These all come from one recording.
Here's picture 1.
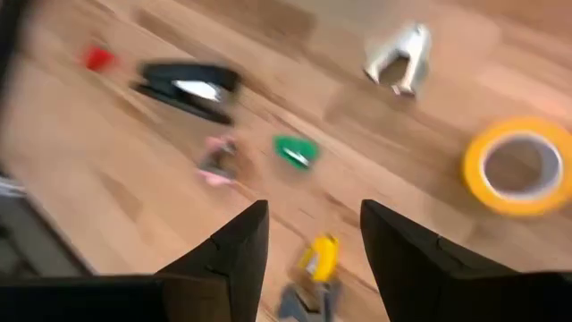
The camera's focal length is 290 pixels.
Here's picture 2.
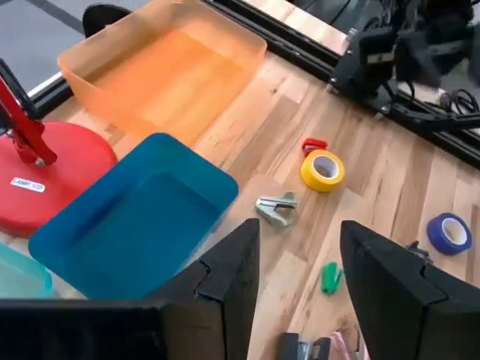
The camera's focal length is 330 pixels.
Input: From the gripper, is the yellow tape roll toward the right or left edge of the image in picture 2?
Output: Right
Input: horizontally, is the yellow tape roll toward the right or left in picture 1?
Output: Right
